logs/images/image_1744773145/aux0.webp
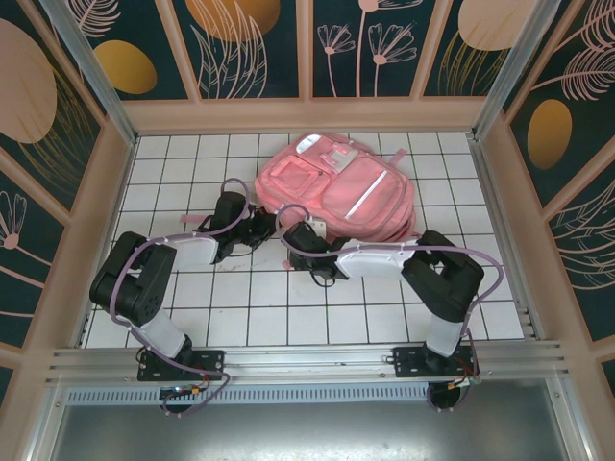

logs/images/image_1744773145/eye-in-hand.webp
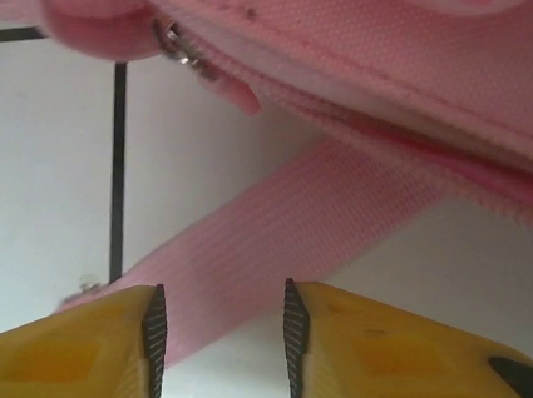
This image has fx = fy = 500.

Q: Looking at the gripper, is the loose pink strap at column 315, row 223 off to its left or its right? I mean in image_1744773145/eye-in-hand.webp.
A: right
